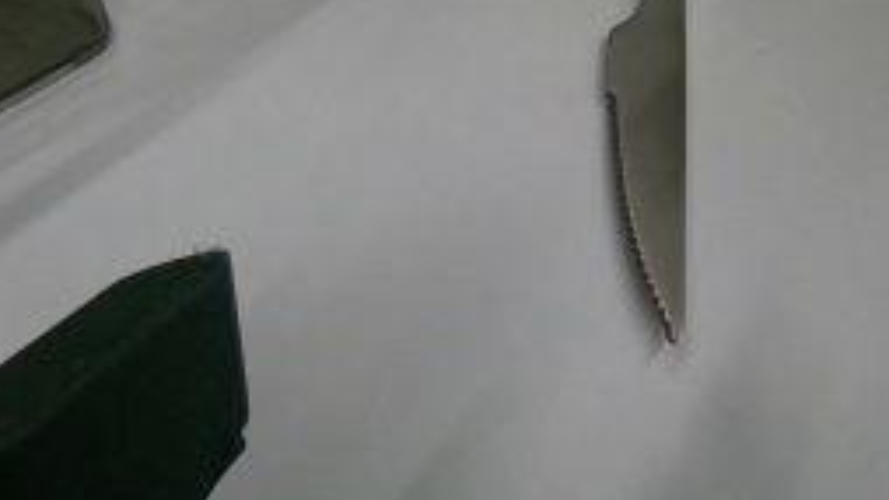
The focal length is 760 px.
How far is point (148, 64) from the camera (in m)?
0.186
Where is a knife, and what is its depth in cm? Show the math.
Position in the image: (652, 103)
Opposite edges: (603, 74), (684, 75)
Span in the image = sqrt((684 - 603)^2 + (75 - 74)^2) = 81 px
Physical span: about 2.1 cm
Distance = focal length * physical span / span in the image = 760 * 2.1 / 81 = 19.7 cm
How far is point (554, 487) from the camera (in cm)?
13.7
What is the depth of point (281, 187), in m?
0.169
